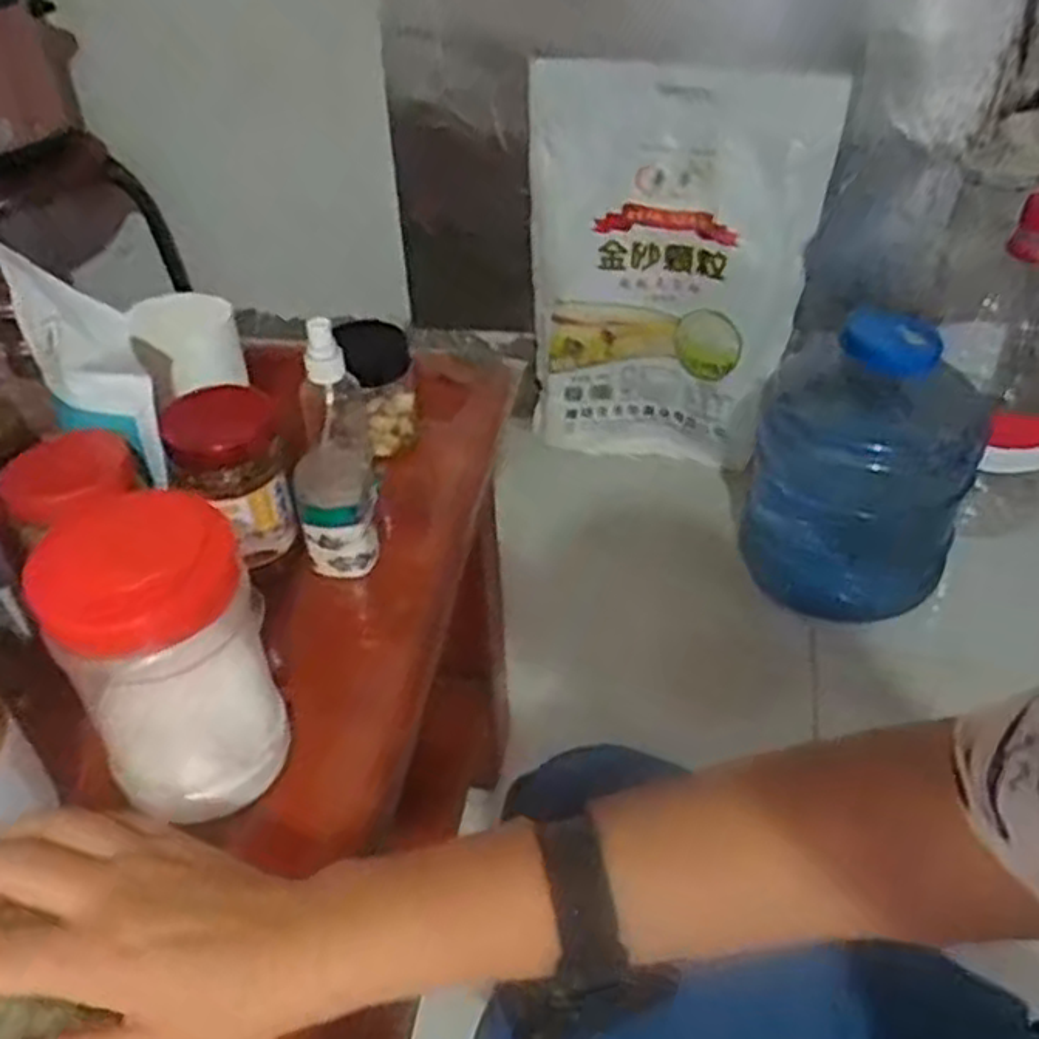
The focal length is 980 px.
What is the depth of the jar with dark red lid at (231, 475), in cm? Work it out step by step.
Endpoints: (222, 385), (255, 569)
Real size: about 11.4 cm
Size in pixels = sqrt((255 - 222)^2 + (569 - 385)^2) = 187 px
Distance from the camera = focal length * real size / size in pixels = 980 * 11.4 / 187 = 59.7 cm
